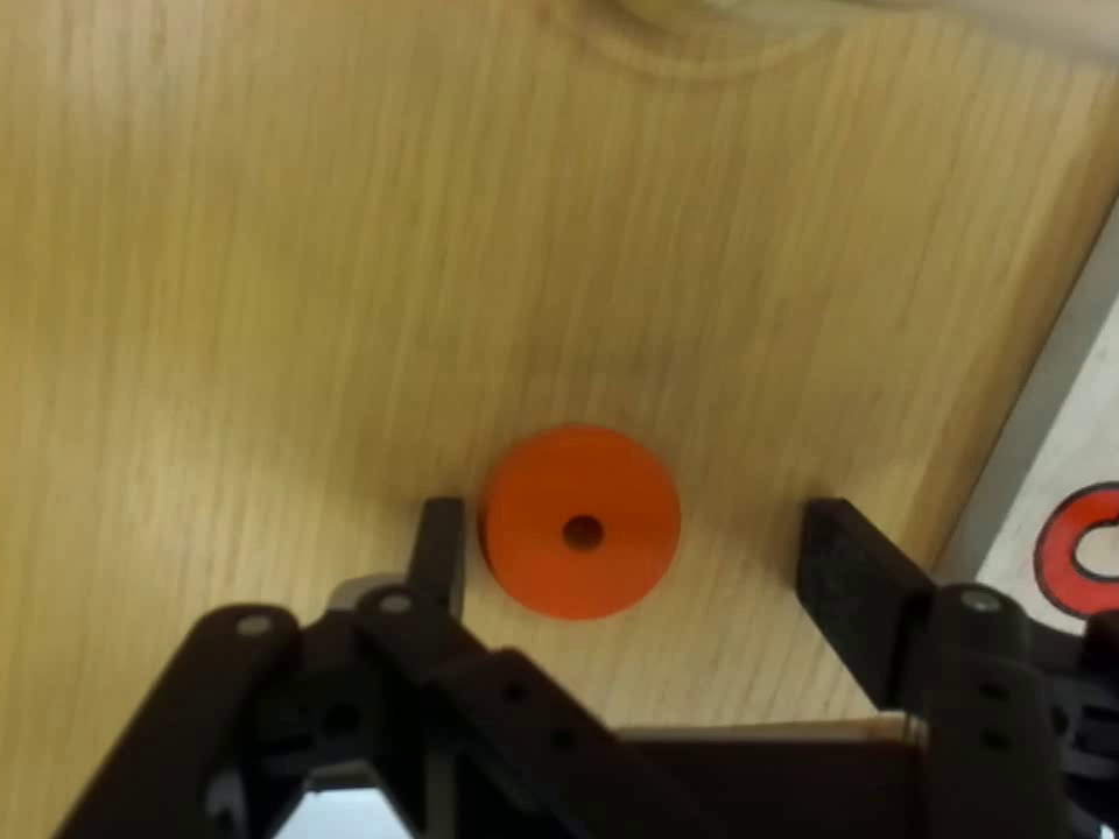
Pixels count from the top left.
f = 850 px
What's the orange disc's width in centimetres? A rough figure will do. 4 centimetres.
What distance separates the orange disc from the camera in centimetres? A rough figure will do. 15 centimetres.
